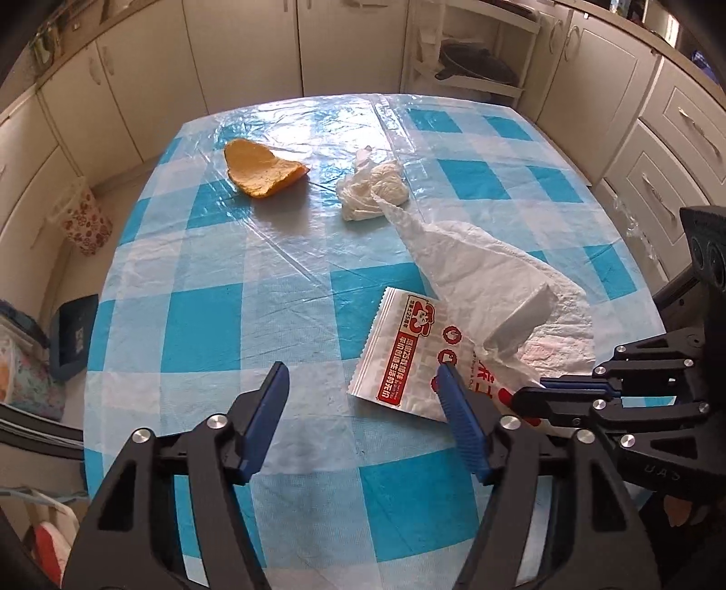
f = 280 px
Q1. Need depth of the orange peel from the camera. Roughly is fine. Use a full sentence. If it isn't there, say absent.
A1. From the lens, the orange peel is about 8 inches away.

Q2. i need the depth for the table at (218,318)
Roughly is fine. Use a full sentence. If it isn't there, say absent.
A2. By my estimate, the table at (218,318) is 6 inches from the camera.

